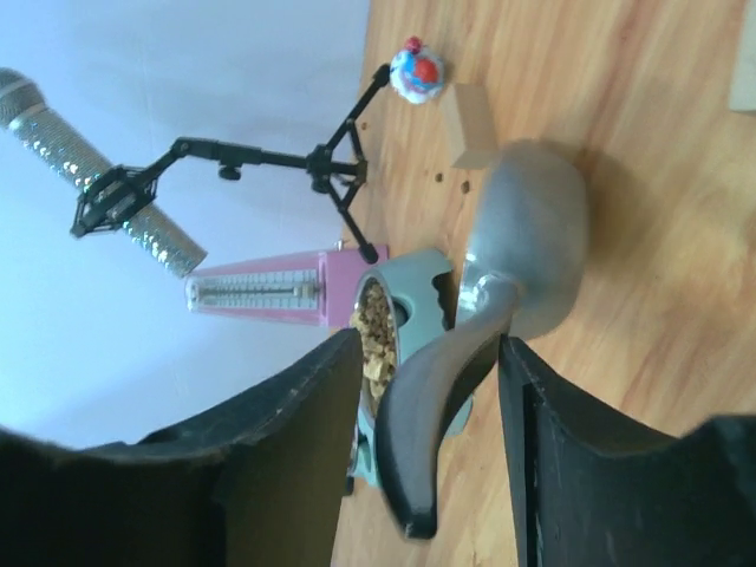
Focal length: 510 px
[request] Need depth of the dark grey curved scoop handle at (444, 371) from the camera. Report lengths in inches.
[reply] 4.7 inches.
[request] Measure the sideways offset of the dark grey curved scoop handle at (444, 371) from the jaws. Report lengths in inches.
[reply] 0.2 inches to the right.
